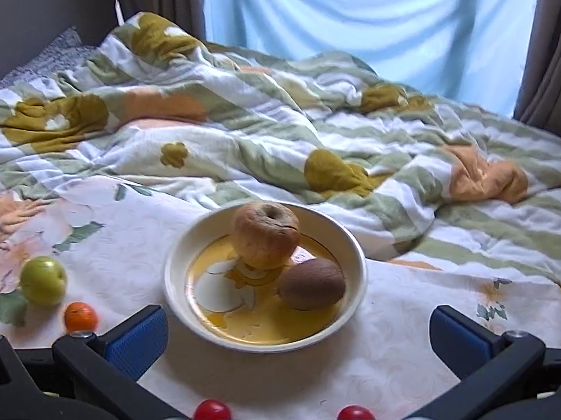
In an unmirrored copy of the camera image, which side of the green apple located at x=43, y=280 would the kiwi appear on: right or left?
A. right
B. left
A
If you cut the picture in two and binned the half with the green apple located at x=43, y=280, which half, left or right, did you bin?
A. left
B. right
A
